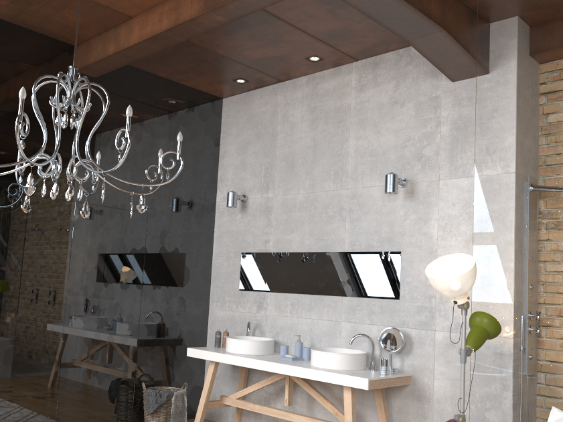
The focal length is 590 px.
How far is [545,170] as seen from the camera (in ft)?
11.1

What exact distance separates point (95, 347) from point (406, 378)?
2692 mm

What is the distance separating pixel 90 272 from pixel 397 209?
271 cm

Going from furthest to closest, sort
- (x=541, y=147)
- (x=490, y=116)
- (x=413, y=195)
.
(x=413, y=195) → (x=490, y=116) → (x=541, y=147)

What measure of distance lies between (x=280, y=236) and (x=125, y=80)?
206cm

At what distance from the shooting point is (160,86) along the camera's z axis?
5864 mm

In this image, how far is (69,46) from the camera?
5188mm

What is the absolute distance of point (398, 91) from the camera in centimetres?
490

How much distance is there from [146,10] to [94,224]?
6.27 ft

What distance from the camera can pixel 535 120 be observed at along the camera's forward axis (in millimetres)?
3452

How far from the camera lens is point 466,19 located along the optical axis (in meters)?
4.13

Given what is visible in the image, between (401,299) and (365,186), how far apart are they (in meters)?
1.00

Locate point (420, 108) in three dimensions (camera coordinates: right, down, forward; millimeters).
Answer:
(1099, -805, 4730)

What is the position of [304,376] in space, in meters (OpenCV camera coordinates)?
(0.17, 1.25, 4.43)

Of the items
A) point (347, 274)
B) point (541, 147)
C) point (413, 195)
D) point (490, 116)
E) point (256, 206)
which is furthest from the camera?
point (256, 206)

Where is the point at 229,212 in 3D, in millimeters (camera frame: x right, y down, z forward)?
(-540, 11, 6136)

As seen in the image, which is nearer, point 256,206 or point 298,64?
point 298,64

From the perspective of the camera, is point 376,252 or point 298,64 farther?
point 298,64

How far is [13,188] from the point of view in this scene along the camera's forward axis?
4758 mm

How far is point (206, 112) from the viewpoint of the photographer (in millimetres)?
6280

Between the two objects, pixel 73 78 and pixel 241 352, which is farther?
pixel 241 352

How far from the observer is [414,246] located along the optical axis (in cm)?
459

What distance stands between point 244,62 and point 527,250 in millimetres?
3096
